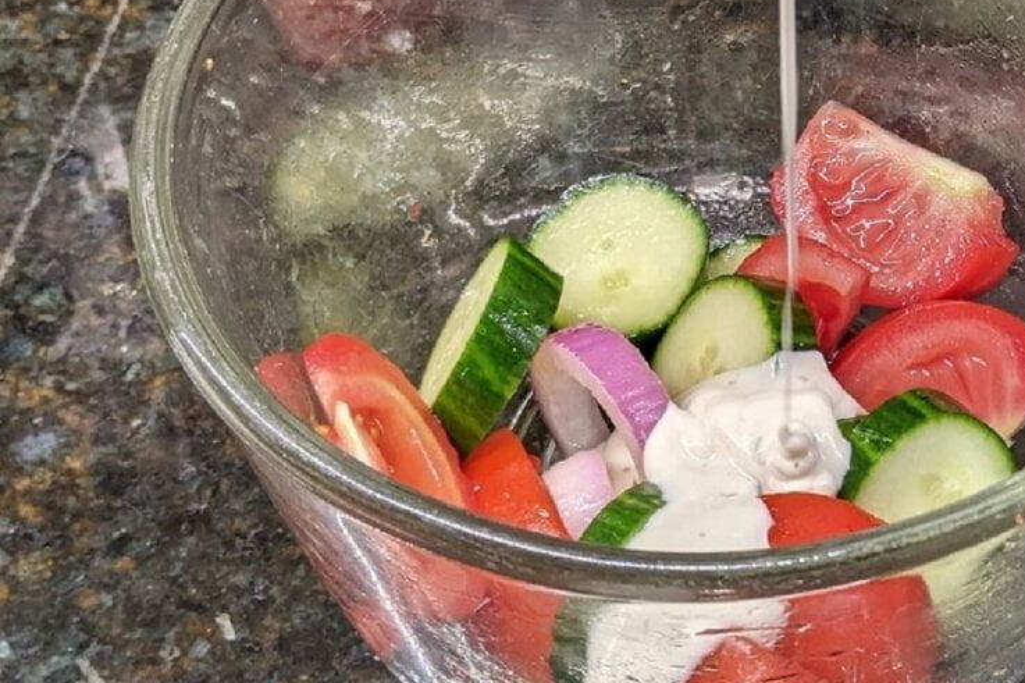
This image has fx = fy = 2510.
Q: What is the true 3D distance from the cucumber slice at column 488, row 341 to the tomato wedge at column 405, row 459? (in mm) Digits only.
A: 33
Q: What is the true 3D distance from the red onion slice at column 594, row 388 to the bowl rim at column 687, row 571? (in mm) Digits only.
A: 114
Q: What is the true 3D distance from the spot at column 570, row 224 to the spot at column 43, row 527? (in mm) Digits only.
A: 124
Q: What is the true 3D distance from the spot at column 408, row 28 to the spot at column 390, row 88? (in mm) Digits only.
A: 13
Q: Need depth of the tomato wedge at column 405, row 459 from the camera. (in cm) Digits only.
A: 46.8
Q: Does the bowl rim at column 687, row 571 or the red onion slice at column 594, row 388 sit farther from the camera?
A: red onion slice
